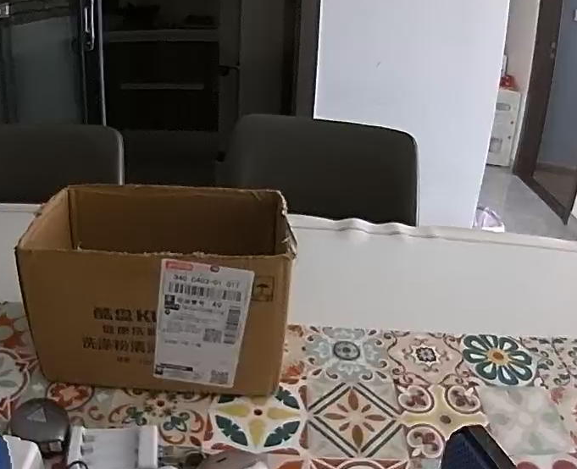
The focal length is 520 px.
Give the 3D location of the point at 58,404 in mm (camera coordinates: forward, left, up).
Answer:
(417, 204, -151)

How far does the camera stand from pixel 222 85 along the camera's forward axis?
1.841m

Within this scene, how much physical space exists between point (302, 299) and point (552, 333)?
34.2 centimetres

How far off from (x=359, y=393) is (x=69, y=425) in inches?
11.11

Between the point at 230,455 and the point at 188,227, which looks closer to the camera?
the point at 230,455

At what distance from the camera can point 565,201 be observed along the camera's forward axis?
3257mm

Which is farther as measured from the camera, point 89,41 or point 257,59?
point 257,59

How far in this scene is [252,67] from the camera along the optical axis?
179.9 cm

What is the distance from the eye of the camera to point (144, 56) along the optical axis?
226.0cm

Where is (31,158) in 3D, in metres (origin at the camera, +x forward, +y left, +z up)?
(0.895, 0.478, 0.152)

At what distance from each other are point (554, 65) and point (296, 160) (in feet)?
10.966

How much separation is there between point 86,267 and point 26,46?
1592 mm

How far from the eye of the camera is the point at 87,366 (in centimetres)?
46.0

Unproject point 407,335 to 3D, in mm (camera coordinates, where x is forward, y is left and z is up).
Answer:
(601, -143, -117)

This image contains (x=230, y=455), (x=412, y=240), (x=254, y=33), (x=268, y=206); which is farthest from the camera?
(x=254, y=33)

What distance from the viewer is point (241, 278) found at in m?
0.425

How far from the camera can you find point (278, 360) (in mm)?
466

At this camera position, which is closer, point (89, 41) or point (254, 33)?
point (89, 41)

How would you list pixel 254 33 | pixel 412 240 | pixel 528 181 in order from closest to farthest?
pixel 412 240 → pixel 254 33 → pixel 528 181

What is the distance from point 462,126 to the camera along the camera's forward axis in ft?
5.493

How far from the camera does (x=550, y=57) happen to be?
342.8 centimetres

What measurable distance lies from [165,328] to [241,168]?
0.626 metres

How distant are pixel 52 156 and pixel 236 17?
1.067m
